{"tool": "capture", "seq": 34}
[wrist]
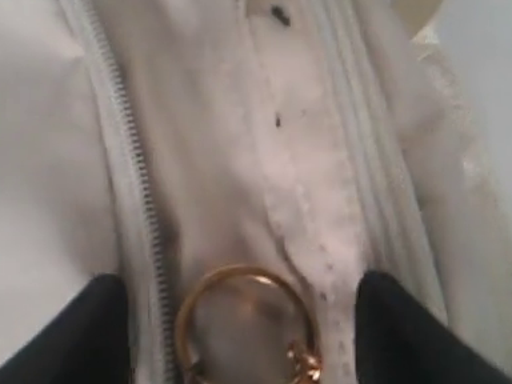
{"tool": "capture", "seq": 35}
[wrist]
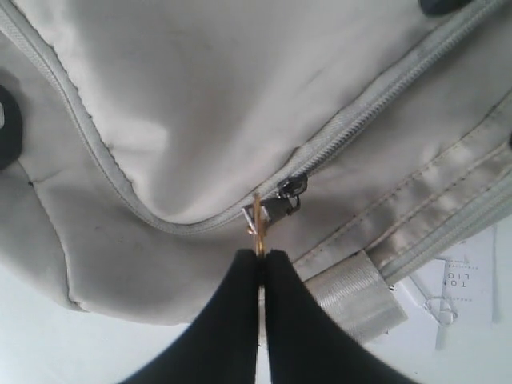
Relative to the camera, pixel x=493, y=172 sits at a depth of 6.2in.
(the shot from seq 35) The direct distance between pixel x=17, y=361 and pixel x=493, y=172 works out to 15.3in.
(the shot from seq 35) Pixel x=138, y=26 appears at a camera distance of 6.4in.
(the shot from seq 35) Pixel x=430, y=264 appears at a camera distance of 10.6in.
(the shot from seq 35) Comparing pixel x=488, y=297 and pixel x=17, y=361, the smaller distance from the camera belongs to pixel x=488, y=297.
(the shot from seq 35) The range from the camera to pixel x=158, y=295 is 6.3in.
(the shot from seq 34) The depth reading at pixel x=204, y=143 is 5.2in.
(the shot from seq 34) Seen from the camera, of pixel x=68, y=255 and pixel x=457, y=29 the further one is pixel x=457, y=29.
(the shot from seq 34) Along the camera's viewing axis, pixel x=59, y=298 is 4.9in out.
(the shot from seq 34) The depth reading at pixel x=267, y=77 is 5.2in.
